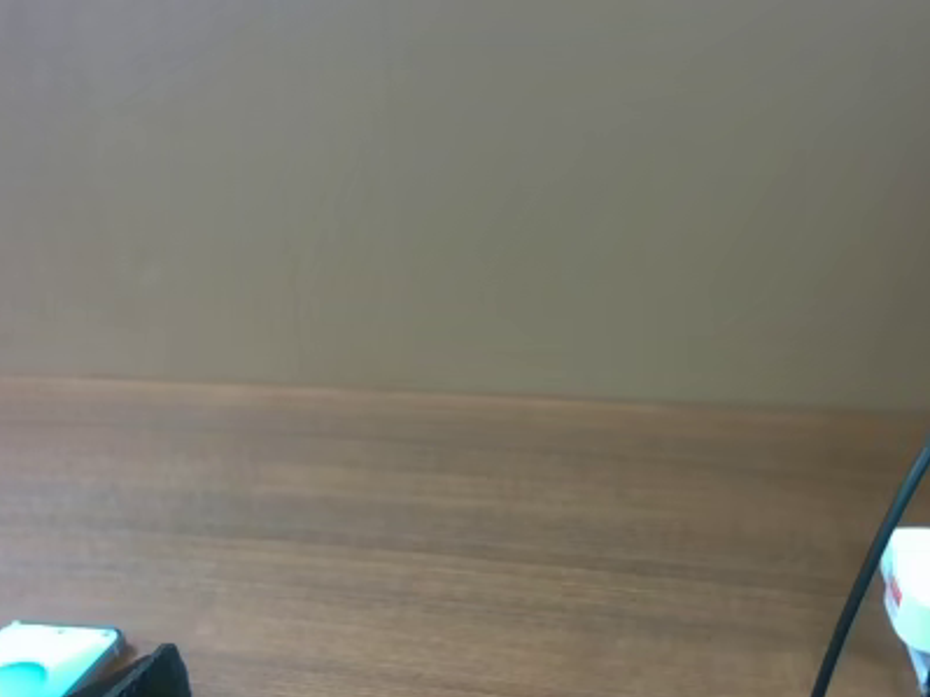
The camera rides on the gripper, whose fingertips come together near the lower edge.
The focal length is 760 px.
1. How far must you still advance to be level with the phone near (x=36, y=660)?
0.203 metres
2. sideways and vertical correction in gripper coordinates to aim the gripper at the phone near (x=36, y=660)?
Left: 0.249 metres, then down: 0.183 metres
